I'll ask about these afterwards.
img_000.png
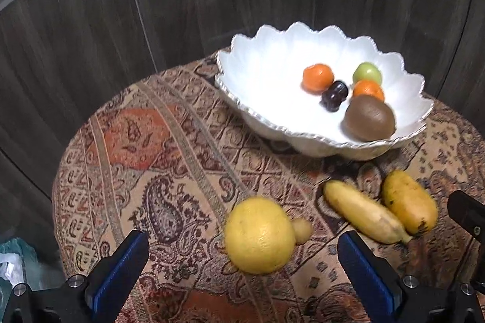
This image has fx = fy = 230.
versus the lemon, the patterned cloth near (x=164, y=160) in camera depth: farther
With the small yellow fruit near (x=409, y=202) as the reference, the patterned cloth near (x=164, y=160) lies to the left in the picture.
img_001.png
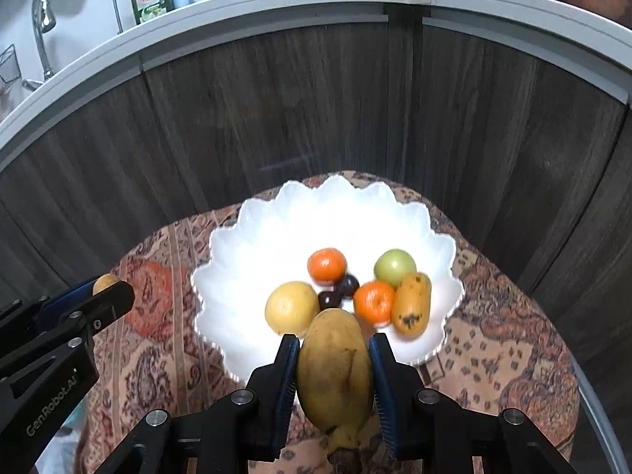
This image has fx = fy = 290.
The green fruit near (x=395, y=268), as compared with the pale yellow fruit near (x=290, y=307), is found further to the right in the image.
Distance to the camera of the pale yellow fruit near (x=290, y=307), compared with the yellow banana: farther.
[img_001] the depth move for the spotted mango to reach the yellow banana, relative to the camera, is closer
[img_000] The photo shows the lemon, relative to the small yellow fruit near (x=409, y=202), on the left.
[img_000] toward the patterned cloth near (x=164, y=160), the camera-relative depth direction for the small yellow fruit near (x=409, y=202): farther
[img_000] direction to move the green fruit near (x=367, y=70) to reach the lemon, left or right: left
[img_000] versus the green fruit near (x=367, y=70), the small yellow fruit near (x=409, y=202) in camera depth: closer
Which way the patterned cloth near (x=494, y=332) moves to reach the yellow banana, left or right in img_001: left.
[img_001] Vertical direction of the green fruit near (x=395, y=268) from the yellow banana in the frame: up
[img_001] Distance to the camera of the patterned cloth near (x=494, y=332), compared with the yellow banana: farther.
